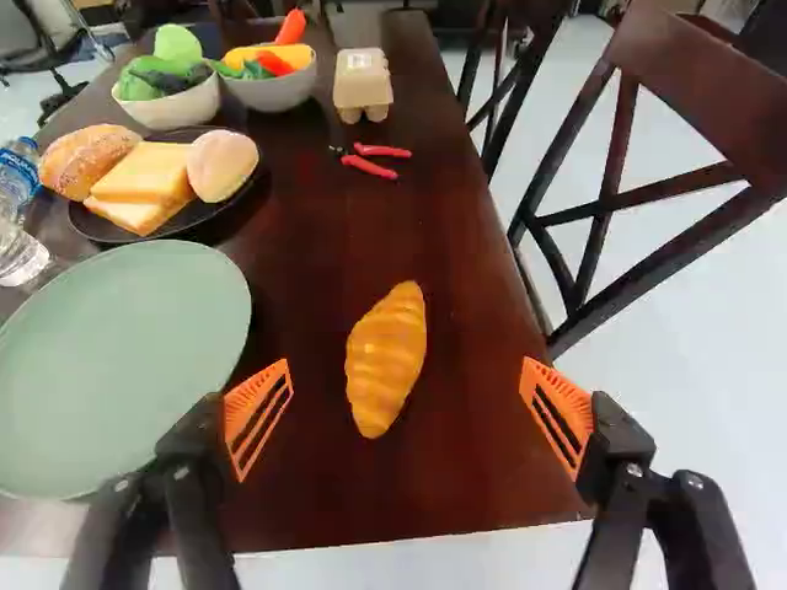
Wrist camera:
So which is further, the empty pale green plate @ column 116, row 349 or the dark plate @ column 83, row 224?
dark plate
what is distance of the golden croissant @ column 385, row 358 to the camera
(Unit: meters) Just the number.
0.227
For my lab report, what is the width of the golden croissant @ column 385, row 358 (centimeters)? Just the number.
6.2
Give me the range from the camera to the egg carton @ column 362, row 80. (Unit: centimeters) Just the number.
43.6
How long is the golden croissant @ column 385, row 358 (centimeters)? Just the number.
11.4
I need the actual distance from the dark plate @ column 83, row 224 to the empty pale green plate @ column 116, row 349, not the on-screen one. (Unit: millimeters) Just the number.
217
